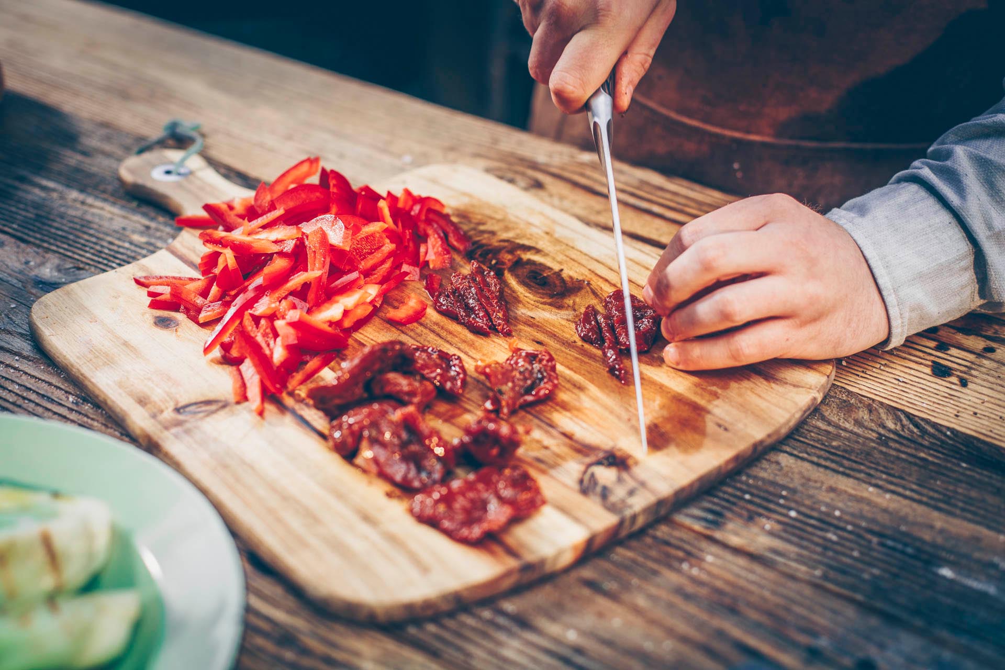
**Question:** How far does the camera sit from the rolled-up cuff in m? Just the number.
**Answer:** 0.419

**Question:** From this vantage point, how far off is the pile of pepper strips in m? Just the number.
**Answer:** 0.446

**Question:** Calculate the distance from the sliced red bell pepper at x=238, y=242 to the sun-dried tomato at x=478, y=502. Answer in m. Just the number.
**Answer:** 0.227

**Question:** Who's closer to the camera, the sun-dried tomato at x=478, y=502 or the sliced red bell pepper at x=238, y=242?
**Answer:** sun-dried tomato

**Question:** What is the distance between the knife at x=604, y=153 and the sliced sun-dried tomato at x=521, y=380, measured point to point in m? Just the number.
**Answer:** 0.139

